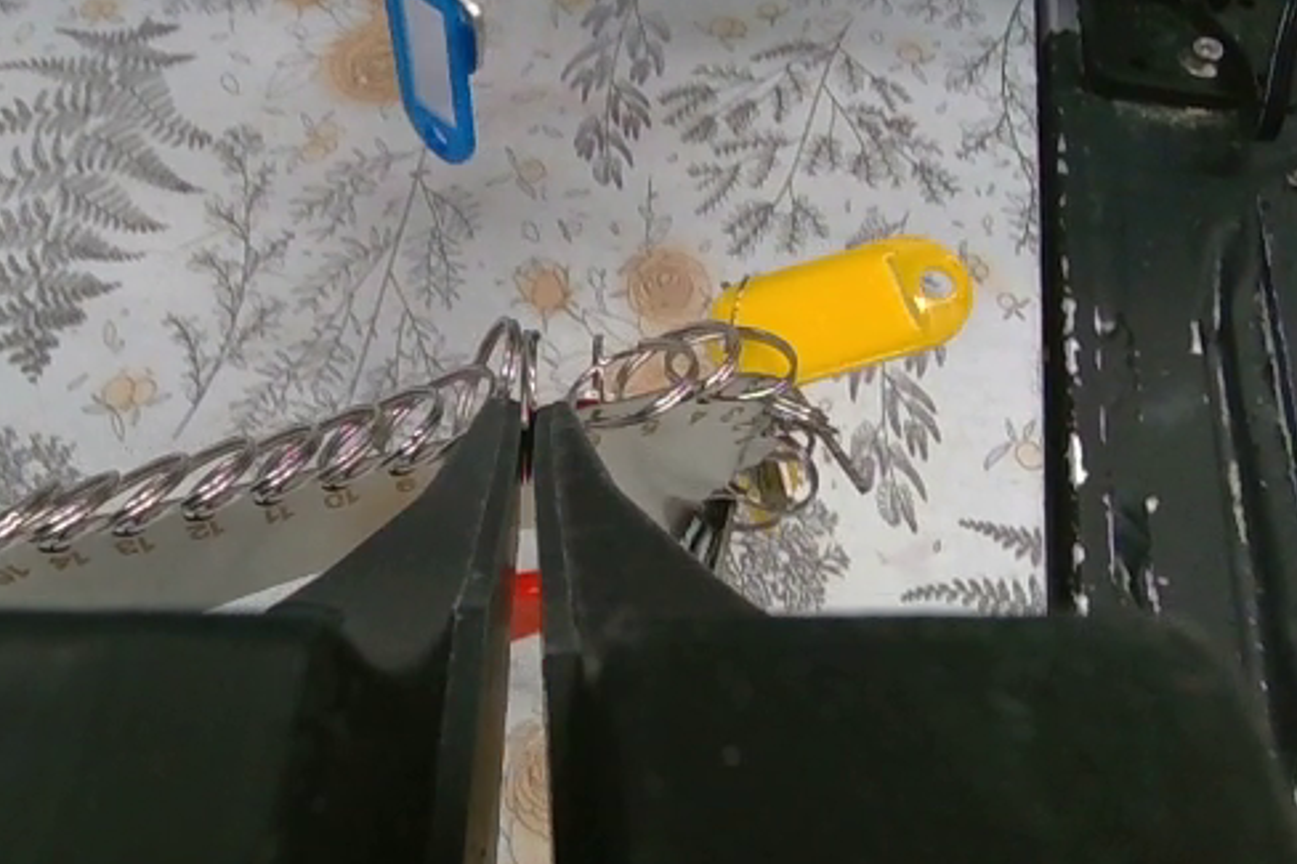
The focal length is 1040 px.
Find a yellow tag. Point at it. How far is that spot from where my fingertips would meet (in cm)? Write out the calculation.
Where the fingertips would meet: pixel (522, 419), depth ≈ 14.9 cm
Yellow tag: pixel (881, 301), depth ≈ 18.2 cm
Forward = object depth − fingertip depth = 18.2 − 14.9 = 3.3 cm
Right of the fingertips ≈ 6.2 cm
Down from the fingertips ≈ -1.6 cm
Distance = √(forward² + right² + down²) = √(3.3² + 6.2² + (-1.6)²) = 7.2 cm
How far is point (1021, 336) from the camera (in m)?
0.311
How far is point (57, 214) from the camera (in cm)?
34.9
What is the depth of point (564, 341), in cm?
31.6
